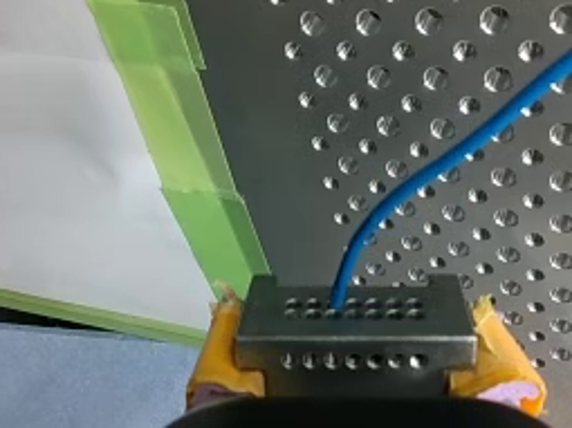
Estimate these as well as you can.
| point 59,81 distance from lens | 30.8 centimetres. |
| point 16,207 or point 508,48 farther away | Point 16,207. |
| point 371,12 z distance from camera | 21.6 centimetres. |
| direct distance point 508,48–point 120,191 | 21.4 centimetres. |
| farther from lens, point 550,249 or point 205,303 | Point 205,303. |
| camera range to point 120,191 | 34.9 centimetres. |
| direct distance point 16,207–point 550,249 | 30.2 centimetres. |
